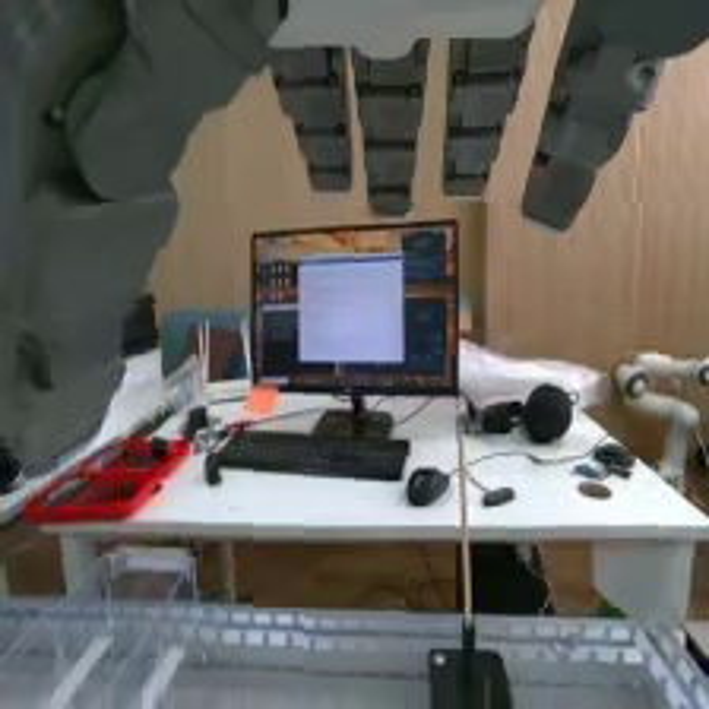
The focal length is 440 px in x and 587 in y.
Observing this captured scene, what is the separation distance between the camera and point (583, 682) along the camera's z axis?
38.0 centimetres

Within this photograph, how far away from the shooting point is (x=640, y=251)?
2409 mm

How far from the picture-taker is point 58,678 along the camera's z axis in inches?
15.46

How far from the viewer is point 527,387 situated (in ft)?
3.641

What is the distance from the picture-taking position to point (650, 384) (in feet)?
7.757

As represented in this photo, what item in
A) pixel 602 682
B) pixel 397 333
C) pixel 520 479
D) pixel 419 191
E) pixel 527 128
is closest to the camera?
pixel 602 682

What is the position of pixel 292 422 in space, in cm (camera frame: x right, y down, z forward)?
(-18.0, 14.3, 118.0)

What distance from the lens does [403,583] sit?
5.716 feet

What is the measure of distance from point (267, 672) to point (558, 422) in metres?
0.800

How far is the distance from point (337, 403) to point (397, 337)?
0.997 ft

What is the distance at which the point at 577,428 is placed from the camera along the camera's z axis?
1081mm

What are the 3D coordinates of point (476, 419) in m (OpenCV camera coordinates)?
(0.300, 0.128, 1.110)

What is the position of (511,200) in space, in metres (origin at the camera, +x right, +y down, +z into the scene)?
(0.835, -0.628, 2.373)

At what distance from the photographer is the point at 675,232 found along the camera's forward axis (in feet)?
7.906

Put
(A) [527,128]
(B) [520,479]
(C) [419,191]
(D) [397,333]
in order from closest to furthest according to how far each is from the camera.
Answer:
1. (B) [520,479]
2. (D) [397,333]
3. (A) [527,128]
4. (C) [419,191]

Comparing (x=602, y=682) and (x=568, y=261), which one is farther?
(x=568, y=261)

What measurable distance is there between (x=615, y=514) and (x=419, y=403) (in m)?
0.612

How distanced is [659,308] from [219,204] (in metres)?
2.660

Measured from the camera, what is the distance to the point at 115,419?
1173mm

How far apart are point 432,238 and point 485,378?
11.80 inches

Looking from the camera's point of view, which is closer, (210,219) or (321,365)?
(321,365)

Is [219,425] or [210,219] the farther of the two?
[210,219]

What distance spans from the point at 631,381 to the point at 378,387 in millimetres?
1869
